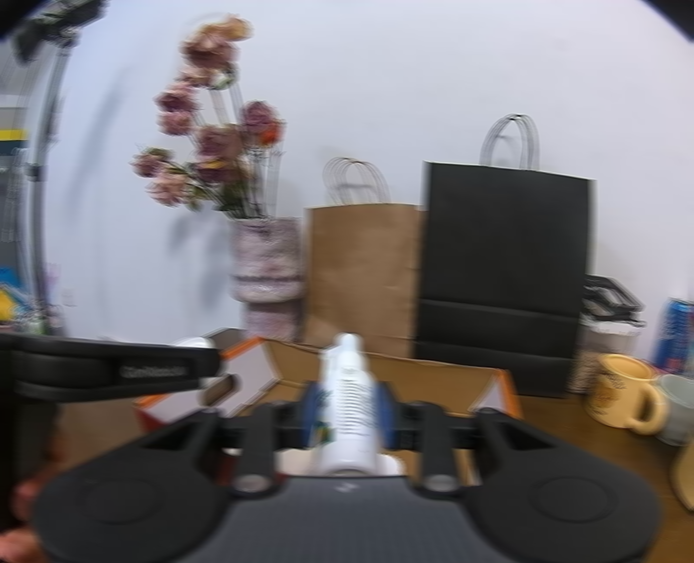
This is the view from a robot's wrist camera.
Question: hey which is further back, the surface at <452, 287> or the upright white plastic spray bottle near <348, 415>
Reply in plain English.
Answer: The surface at <452, 287> lies farther out.

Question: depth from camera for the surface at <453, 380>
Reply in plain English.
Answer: 0.38m.

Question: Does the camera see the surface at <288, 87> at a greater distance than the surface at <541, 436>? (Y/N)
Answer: Y.

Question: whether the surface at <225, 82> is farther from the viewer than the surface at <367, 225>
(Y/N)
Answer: N.

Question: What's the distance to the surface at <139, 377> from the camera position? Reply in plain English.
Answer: That's 0.10m.

